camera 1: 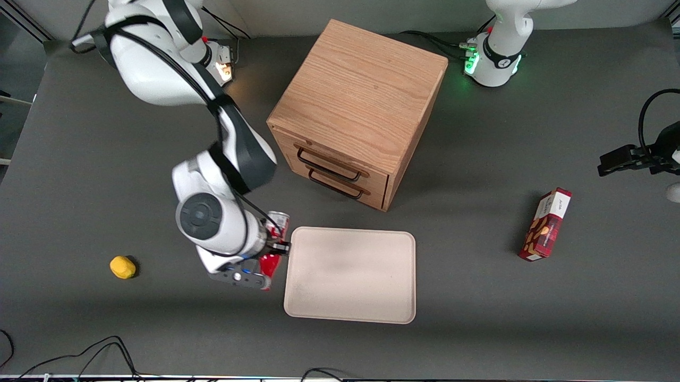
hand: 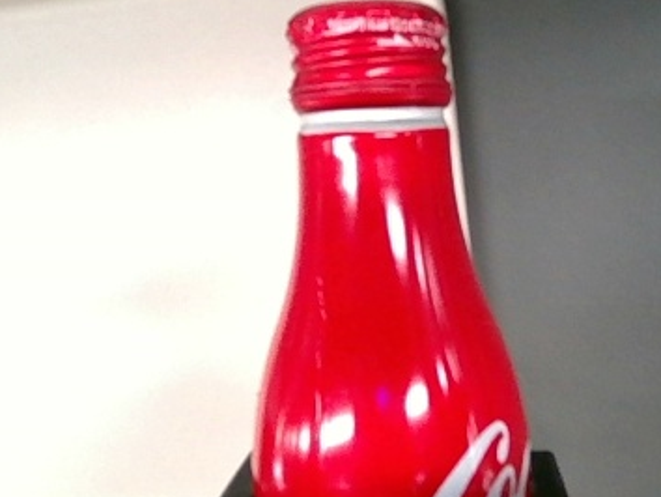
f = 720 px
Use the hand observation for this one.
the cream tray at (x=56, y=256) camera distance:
14.4 inches
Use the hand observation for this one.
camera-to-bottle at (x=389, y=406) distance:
4.6 inches
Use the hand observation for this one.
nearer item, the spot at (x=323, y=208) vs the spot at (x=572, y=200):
the spot at (x=323, y=208)
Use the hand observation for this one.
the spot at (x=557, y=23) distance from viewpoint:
11.8 inches
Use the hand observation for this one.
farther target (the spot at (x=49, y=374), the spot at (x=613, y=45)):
the spot at (x=49, y=374)
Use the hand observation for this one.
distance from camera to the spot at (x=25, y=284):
14.6 inches
